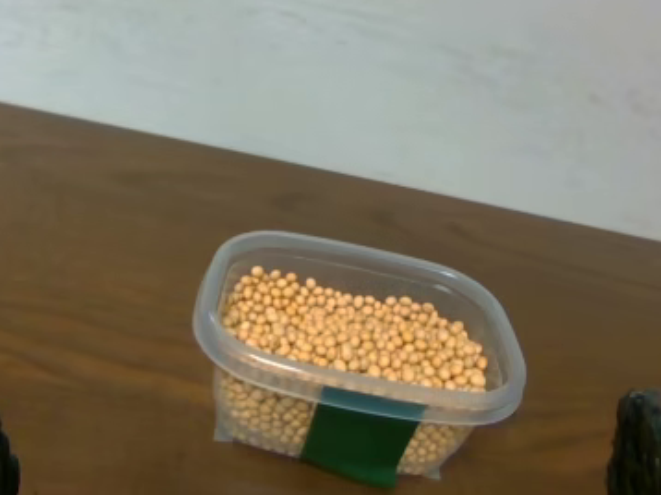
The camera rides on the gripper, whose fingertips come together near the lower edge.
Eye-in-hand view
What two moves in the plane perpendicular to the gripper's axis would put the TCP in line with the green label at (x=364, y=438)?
right by 0.028 m, down by 0.119 m

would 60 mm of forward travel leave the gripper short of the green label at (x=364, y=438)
yes

